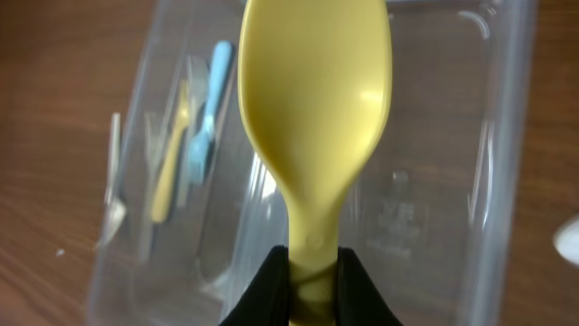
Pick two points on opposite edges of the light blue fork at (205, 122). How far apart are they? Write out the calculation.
Real size ≈ 15.7 cm
Edge pixels: (192, 182), (225, 41)
Size in the image = √((225 - 192)² + (182 - 41)²) = 145 px
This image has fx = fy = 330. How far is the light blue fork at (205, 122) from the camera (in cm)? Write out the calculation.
Distance from the camera = focal length × real size / size in the image = 330 × 15.7 / 145 = 35.7 cm
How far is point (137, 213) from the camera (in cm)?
37.9
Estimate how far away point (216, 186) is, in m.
0.340
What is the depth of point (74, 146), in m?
0.452
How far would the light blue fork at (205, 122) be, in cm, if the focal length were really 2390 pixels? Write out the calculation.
Distance from the camera = focal length × real size / size in the image = 2390 × 15.7 / 145 = 258.8 cm
